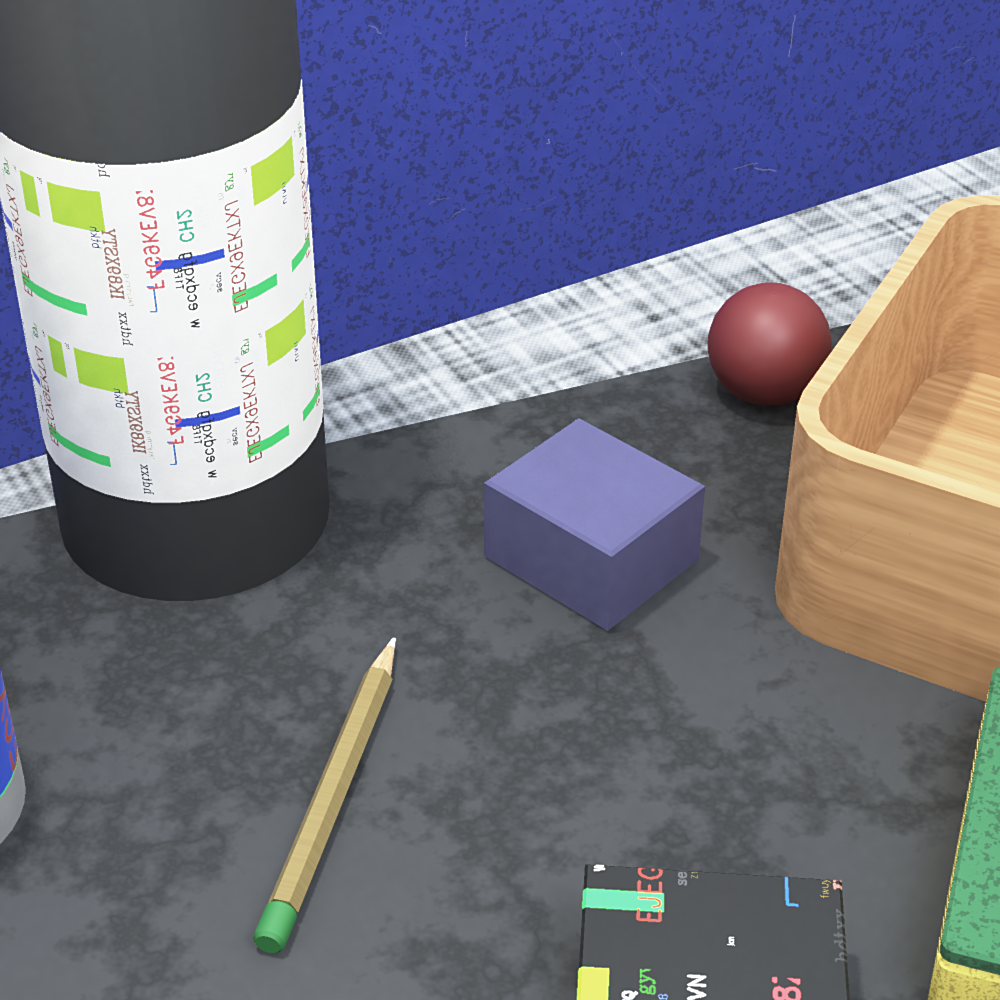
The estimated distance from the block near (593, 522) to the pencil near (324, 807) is 0.122m.
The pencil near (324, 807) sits 0.545m from the camera.
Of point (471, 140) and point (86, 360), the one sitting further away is point (471, 140).
